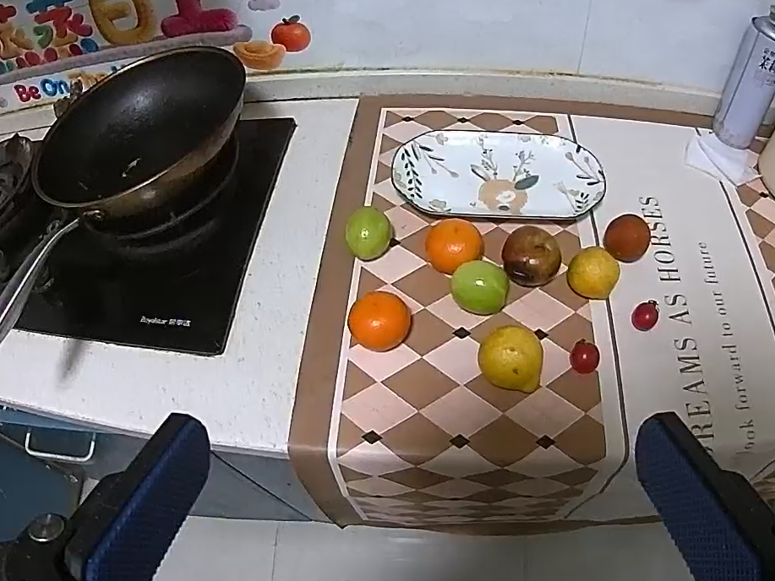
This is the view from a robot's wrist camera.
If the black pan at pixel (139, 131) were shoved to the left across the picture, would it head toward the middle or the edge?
the edge
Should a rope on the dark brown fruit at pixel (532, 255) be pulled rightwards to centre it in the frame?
no
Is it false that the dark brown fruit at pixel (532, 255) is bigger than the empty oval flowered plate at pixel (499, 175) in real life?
yes
